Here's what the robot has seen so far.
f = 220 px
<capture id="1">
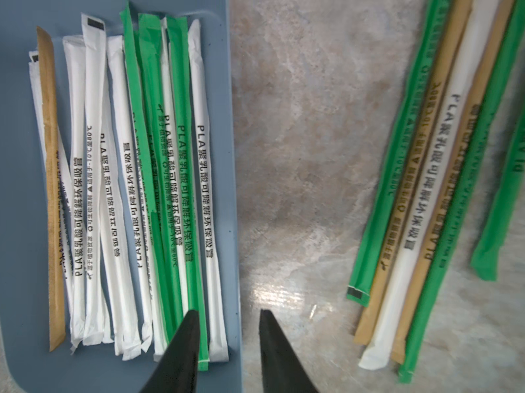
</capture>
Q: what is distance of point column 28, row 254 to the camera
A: around 157 mm
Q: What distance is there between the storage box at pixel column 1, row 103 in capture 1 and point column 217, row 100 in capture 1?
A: around 164 mm
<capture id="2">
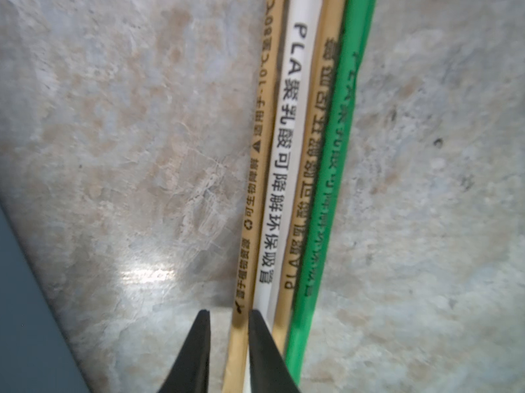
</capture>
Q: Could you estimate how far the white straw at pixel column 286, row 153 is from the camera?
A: around 83 mm
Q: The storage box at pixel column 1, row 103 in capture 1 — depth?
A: around 144 mm
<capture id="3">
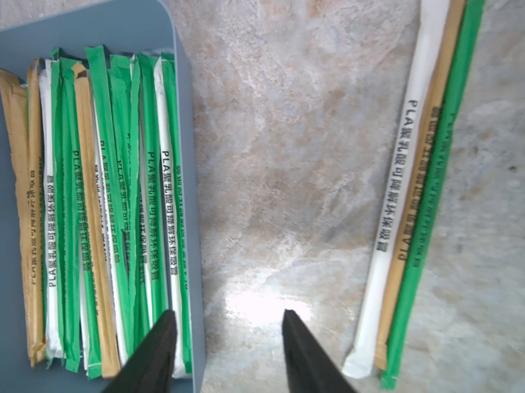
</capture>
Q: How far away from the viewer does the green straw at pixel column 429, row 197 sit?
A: around 148 mm
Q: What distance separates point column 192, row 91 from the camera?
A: around 165 mm
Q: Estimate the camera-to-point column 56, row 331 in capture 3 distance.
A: around 171 mm
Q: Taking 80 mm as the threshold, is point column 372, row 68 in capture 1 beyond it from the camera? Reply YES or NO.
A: YES
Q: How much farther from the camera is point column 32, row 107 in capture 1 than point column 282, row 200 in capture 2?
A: 76 mm
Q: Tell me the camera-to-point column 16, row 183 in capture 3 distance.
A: around 170 mm
